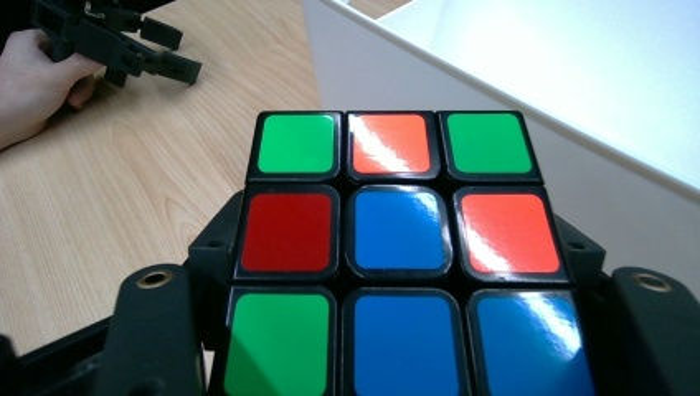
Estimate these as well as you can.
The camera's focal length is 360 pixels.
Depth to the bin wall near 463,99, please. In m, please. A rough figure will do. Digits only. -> 0.13
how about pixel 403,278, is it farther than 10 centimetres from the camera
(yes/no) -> No
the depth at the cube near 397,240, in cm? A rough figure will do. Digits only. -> 7
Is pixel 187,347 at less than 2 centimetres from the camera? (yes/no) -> No
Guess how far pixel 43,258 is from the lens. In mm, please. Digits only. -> 266
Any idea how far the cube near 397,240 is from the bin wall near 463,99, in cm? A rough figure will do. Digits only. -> 9
